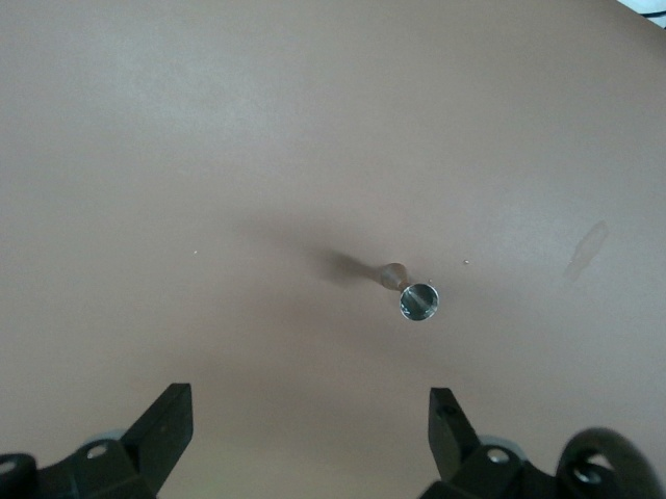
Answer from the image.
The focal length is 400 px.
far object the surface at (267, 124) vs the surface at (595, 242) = the surface at (595, 242)
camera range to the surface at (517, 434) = 68 cm
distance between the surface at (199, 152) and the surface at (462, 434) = 50 cm
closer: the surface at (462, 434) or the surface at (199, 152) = the surface at (462, 434)
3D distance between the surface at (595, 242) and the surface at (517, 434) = 34 cm
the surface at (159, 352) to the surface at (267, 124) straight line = 36 cm
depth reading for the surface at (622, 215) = 62 cm
